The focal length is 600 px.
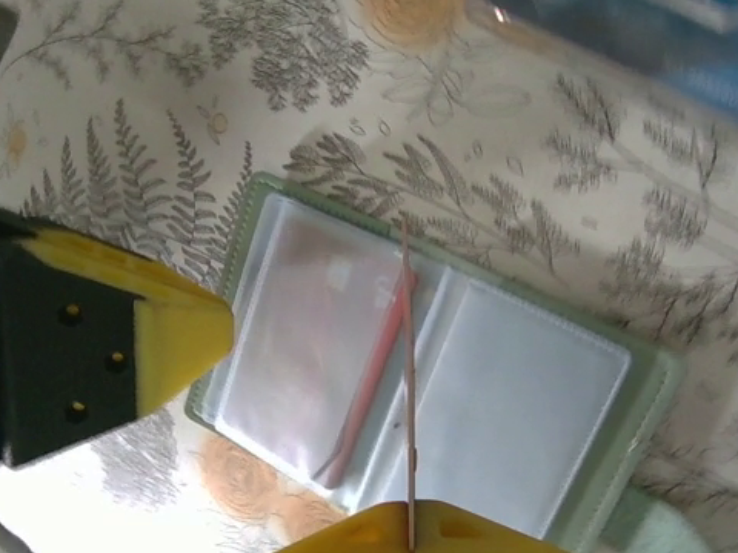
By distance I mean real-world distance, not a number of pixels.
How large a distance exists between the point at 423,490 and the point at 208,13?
197 millimetres

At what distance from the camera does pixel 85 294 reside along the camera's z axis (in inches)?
6.31

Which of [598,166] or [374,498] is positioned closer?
[598,166]

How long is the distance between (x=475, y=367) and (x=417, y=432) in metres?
0.031

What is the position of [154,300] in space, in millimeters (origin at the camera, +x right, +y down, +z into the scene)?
(-60, 7, 171)

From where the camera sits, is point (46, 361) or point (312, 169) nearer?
point (46, 361)

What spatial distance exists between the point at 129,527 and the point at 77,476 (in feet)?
0.128

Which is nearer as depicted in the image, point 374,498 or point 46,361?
point 46,361

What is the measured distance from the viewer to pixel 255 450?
228 millimetres

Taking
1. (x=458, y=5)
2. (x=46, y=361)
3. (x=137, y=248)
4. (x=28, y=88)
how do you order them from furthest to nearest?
1. (x=28, y=88)
2. (x=137, y=248)
3. (x=458, y=5)
4. (x=46, y=361)

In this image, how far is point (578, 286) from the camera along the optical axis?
0.179 m

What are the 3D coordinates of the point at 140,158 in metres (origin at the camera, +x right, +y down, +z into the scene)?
(-0.096, -0.049, 0.261)

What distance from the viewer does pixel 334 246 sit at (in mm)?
207

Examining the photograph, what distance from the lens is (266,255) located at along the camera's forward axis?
220 mm

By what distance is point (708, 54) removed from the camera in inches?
5.72

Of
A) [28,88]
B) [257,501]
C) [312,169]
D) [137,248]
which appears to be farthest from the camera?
[28,88]

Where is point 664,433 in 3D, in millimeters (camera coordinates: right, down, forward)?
(87, 46, 169)

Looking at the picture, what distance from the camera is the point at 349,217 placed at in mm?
212

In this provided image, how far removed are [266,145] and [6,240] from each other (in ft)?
0.316

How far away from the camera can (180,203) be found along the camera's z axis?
9.92 inches

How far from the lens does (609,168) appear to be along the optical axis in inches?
6.82

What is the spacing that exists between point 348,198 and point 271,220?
0.029 metres
